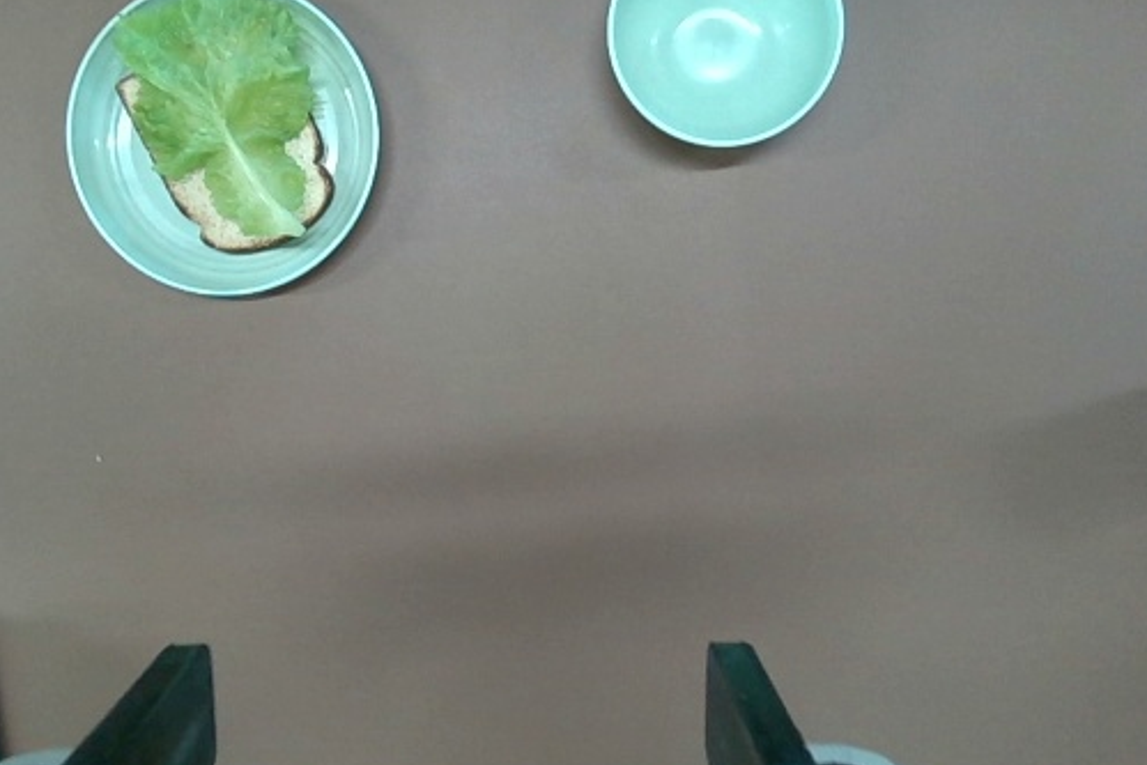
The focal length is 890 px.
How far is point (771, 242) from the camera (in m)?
0.569
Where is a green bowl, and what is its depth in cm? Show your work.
Location: (727, 5)
Edges: (607, 28), (842, 28)
Size in the image = 842 - 607 = 235 px
Real size ≈ 13.4 cm
Distance from the camera = focal length * real size / size in the image = 890 * 13.4 / 235 = 50.7 cm
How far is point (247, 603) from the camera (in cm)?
60.2
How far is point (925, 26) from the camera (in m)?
0.555
